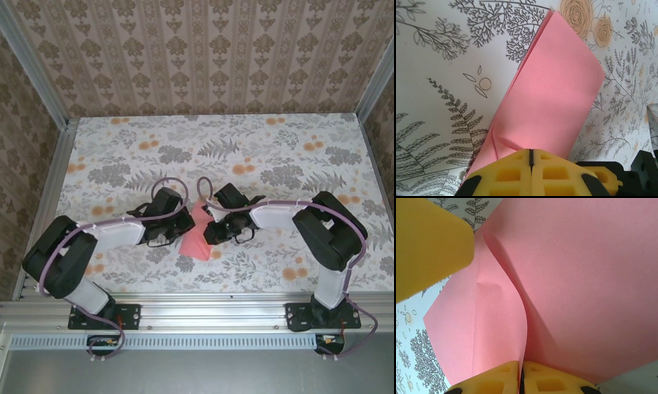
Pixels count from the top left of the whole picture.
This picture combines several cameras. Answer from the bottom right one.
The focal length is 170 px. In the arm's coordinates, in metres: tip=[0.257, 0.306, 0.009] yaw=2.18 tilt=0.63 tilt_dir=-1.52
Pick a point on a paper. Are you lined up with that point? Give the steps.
Paper: at (588, 286)
Spot straight below the gripper: (521, 367)
Error right in the picture: about 0.034 m
Error up in the picture: about 0.045 m
Picture right, in the arm's axes = (cos(yaw), sin(yaw)) = (cos(2.18), sin(2.18)) = (-0.572, 0.820)
Picture up, in the arm's axes = (-sin(yaw), cos(yaw)) = (-0.820, -0.572)
Move = error right * picture right + error up * picture up = 0.034 * (-0.572, 0.820) + 0.045 * (-0.820, -0.572) = (-0.056, 0.002) m
Target = tip + move = (0.257, 0.306) + (-0.056, 0.002) = (0.201, 0.308) m
Length of the move = sqrt((-0.056)^2 + 0.002^2) = 0.056 m
Lined up (within 0.02 m)? 0.056 >= 0.02, so no
